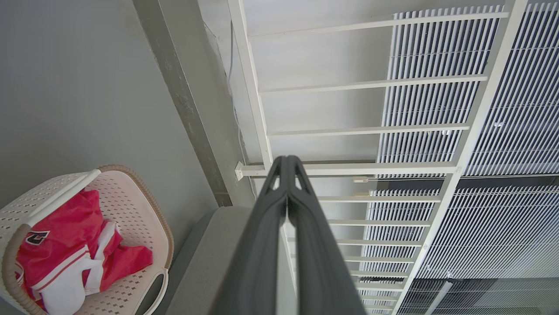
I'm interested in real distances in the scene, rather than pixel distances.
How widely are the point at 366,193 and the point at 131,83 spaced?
1.11 metres

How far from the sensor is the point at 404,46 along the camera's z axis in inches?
28.11

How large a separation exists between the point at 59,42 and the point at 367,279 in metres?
1.83

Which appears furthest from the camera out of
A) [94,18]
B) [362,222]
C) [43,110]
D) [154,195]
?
[362,222]

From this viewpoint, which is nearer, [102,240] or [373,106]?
[102,240]

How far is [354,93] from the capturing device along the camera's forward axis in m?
1.00

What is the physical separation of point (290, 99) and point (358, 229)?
0.88m

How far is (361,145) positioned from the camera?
43.53 inches

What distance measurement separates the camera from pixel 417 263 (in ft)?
3.93

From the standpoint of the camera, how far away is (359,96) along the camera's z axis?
3.281ft

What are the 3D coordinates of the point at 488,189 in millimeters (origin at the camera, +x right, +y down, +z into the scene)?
(1044, 192, 1031)

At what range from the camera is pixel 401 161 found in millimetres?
962

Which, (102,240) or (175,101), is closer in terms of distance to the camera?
(102,240)

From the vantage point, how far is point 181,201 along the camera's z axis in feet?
2.42

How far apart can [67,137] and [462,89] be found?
1125 mm

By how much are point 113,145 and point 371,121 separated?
1.03 m

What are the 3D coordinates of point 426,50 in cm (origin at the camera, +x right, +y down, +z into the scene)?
(49.1, -33.7, 69.9)

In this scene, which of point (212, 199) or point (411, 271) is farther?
point (411, 271)

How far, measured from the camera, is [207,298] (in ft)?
1.69

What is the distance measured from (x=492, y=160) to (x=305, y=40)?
1022mm

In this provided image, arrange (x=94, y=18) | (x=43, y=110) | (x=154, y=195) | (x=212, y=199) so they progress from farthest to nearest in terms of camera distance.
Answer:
1. (x=212, y=199)
2. (x=154, y=195)
3. (x=94, y=18)
4. (x=43, y=110)

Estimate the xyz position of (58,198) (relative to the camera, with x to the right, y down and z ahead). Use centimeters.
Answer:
(-29.3, 6.3, 27.0)

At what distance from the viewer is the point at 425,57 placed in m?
0.71
